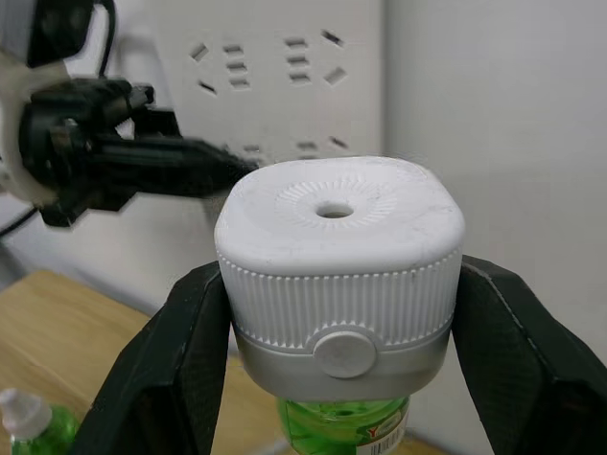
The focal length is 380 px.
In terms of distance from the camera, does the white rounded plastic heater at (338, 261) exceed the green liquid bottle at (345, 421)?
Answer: No
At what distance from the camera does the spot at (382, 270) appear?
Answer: Somewhere near 7.0 cm.
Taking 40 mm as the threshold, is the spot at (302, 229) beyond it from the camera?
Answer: Yes
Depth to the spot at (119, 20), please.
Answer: Roughly 24.0 cm from the viewpoint.
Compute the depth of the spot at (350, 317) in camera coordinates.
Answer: Roughly 7.3 cm from the viewpoint.
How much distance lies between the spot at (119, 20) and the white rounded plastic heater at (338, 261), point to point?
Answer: Straight line: 25.5 cm.
